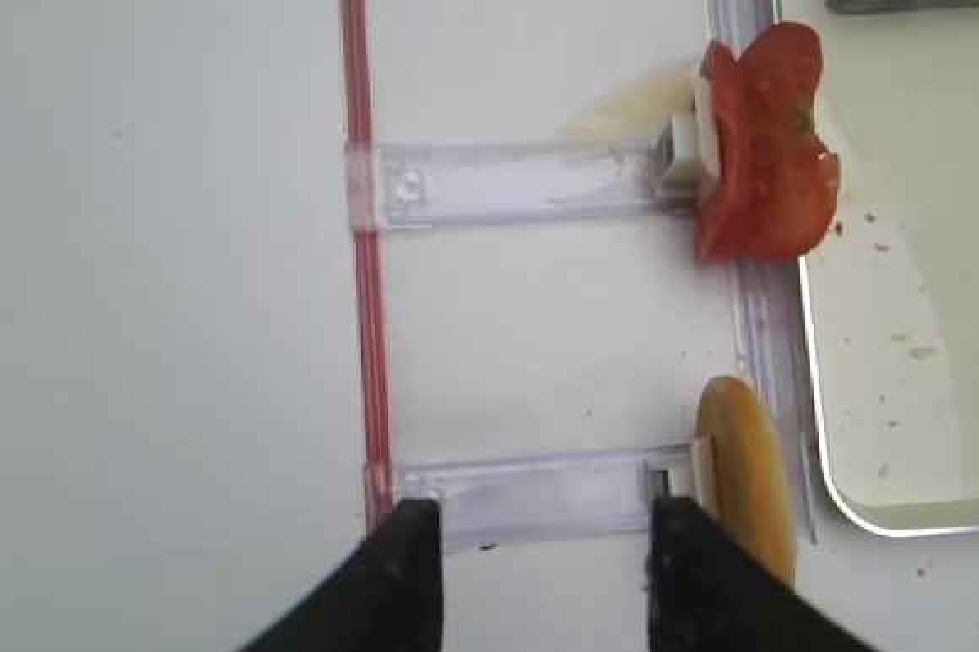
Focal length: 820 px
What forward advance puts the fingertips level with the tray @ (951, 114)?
288 mm.
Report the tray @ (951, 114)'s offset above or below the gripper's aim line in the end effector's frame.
Up by 39 mm.
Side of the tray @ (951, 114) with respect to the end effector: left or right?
Right.
